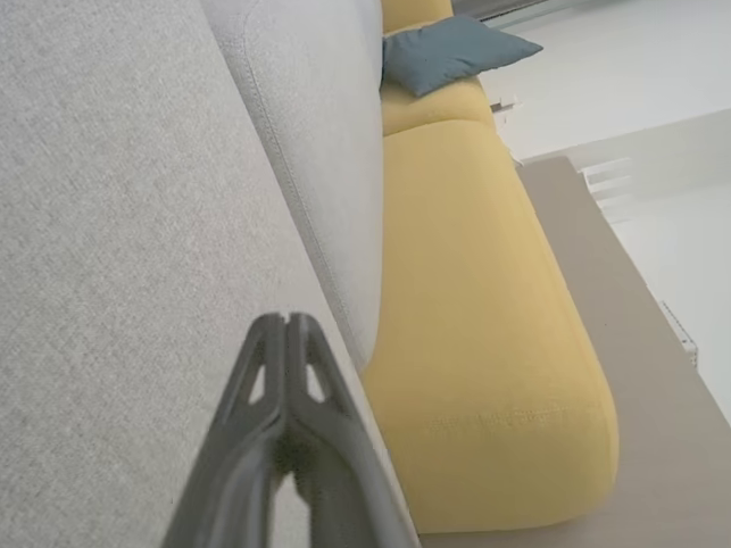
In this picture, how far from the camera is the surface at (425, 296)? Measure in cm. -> 105.2 cm
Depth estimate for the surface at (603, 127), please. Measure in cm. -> 206.1 cm
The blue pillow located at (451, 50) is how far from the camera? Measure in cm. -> 190.9 cm
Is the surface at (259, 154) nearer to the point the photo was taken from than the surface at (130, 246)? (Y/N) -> N
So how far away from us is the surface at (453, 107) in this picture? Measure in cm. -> 178.1 cm
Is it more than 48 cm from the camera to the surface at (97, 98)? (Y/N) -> N
